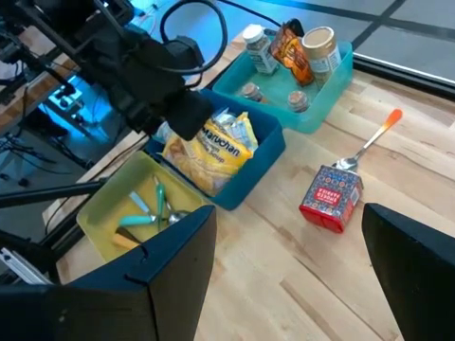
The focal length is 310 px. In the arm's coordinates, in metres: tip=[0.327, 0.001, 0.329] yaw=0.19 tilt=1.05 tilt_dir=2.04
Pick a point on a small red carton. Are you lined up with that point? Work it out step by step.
Small red carton: pixel (335, 192)
Spot straight below the gripper: (403, 339)
Offset right in the picture: about -0.045 m
Offset up in the picture: about 0.185 m
Picture right, in the arm's axes = (cos(yaw), sin(yaw)) = (cos(0.19), sin(0.19)) = (0.982, 0.189)
Picture up, in the arm's axes = (-sin(yaw), cos(yaw)) = (-0.189, 0.982)
Move = offset right * picture right + offset up * picture up = -0.045 * (0.982, 0.189) + 0.185 * (-0.189, 0.982) = (-0.079, 0.173) m
Target = tip + move = (0.327, 0.001) + (-0.079, 0.173) = (0.248, 0.174) m
Length of the move = sqrt((-0.079)^2 + 0.173^2) = 0.190 m
Lined up (within 0.02 m)? 0.190 >= 0.02, so no
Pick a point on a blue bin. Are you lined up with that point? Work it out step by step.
Blue bin: pixel (240, 186)
Spot straight below the gripper: (403, 339)
Offset right in the picture: about -0.204 m
Offset up in the picture: about 0.238 m
Picture right, in the arm's axes = (cos(yaw), sin(yaw)) = (cos(0.19), sin(0.19)) = (0.982, 0.189)
Picture up, in the arm's axes = (-sin(yaw), cos(yaw)) = (-0.189, 0.982)
Move = offset right * picture right + offset up * picture up = -0.204 * (0.982, 0.189) + 0.238 * (-0.189, 0.982) = (-0.245, 0.195) m
Target = tip + move = (0.327, 0.001) + (-0.245, 0.195) = (0.082, 0.196) m
Length of the move = sqrt((-0.245)^2 + 0.195^2) = 0.313 m
Lined up (within 0.02 m)? 0.313 >= 0.02, so no
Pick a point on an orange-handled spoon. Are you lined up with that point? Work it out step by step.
Orange-handled spoon: pixel (347, 164)
Spot straight below the gripper: (403, 339)
Offset right in the picture: about -0.025 m
Offset up in the picture: about 0.252 m
Picture right, in the arm's axes = (cos(yaw), sin(yaw)) = (cos(0.19), sin(0.19)) = (0.982, 0.189)
Picture up, in the arm's axes = (-sin(yaw), cos(yaw)) = (-0.189, 0.982)
Move = offset right * picture right + offset up * picture up = -0.025 * (0.982, 0.189) + 0.252 * (-0.189, 0.982) = (-0.072, 0.243) m
Target = tip + move = (0.327, 0.001) + (-0.072, 0.243) = (0.255, 0.244) m
Length of the move = sqrt((-0.072)^2 + 0.243^2) = 0.253 m
Lined up (within 0.02 m)? 0.253 >= 0.02, so no
